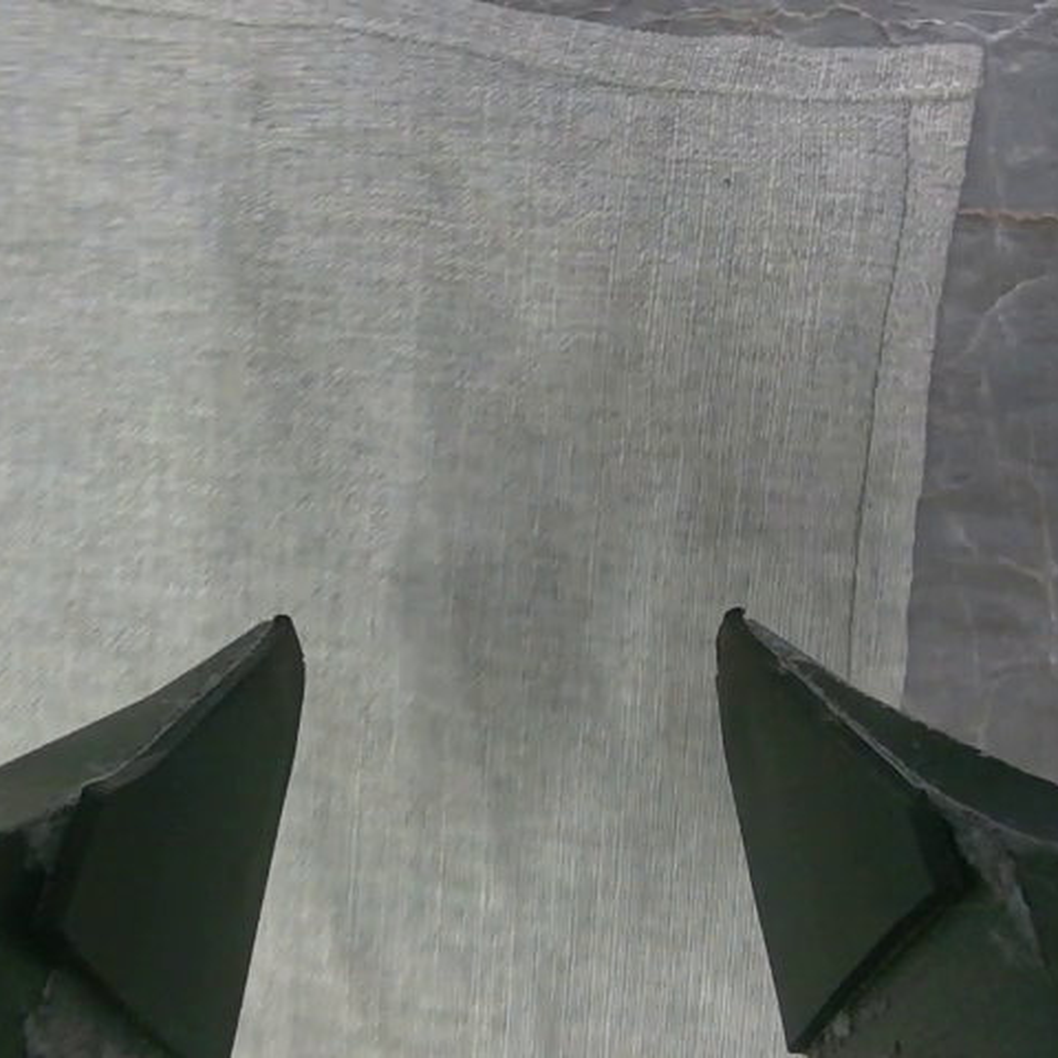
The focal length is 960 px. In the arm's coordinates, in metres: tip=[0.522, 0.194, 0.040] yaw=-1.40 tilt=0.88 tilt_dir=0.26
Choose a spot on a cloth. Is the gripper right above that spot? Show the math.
Cloth: pixel (155, 320)
Where the gripper would land: (525, 620)
Error right in the picture ≈ -0.072 m
Error up in the picture ≈ 0.057 m
Picture right, in the arm's axes = (cos(yaw), sin(yaw)) = (cos(-1.40), sin(-1.40)) = (0.170, -0.985)
Picture up, in the arm's axes = (-sin(yaw), cos(yaw)) = (0.985, 0.170)
Move = error right × picture right + error up × picture up = -0.072 × (0.170, -0.985) + 0.057 × (0.985, 0.170) = (0.044, 0.081) m
New position = tip + move = (0.522, 0.194) + (0.044, 0.081) = (0.566, 0.275) m
Distance to move = √(0.044² + 0.081²) = 0.092 m
Lined up (within 0.02 m)? 0.092 ≥ 0.02, so no
